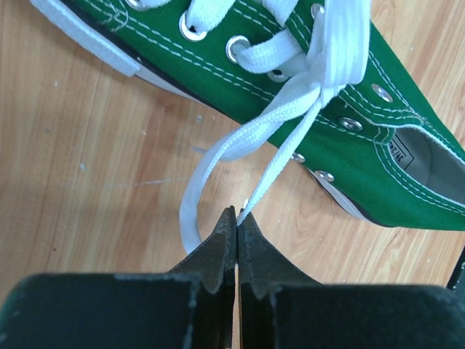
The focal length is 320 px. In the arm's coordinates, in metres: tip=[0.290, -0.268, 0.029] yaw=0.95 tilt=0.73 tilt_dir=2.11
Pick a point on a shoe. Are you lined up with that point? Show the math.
Shoe: at (292, 60)
Where the gripper would land if lowered vertically: (224, 201)
Offset right in the image: about 0.004 m
Offset up in the image: about 0.066 m
Image right, in the arm's axes = (cos(yaw), sin(yaw)) = (cos(0.95), sin(0.95)) = (0.582, 0.813)
Image up, in the arm's axes = (-sin(yaw), cos(yaw)) = (-0.813, 0.582)
Move = offset right * image right + offset up * image up = 0.004 * (0.582, 0.813) + 0.066 * (-0.813, 0.582) = (-0.051, 0.042) m
New position = tip + move = (0.290, -0.268) + (-0.051, 0.042) = (0.239, -0.226) m
Distance to move = sqrt((-0.051)^2 + 0.042^2) = 0.066 m
Lined up (within 0.02 m)? 0.066 >= 0.02, so no
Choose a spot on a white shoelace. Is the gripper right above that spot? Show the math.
White shoelace: at (322, 69)
Where the gripper would land if lowered vertically: (224, 201)
Offset right in the image: about 0.007 m
Offset up in the image: about 0.062 m
Image right, in the arm's axes = (cos(yaw), sin(yaw)) = (cos(0.95), sin(0.95)) = (0.582, 0.813)
Image up, in the arm's axes = (-sin(yaw), cos(yaw)) = (-0.813, 0.582)
Move = offset right * image right + offset up * image up = 0.007 * (0.582, 0.813) + 0.062 * (-0.813, 0.582) = (-0.046, 0.042) m
New position = tip + move = (0.290, -0.268) + (-0.046, 0.042) = (0.244, -0.226) m
Distance to move = sqrt((-0.046)^2 + 0.042^2) = 0.062 m
Lined up (within 0.02 m)? 0.062 >= 0.02, so no
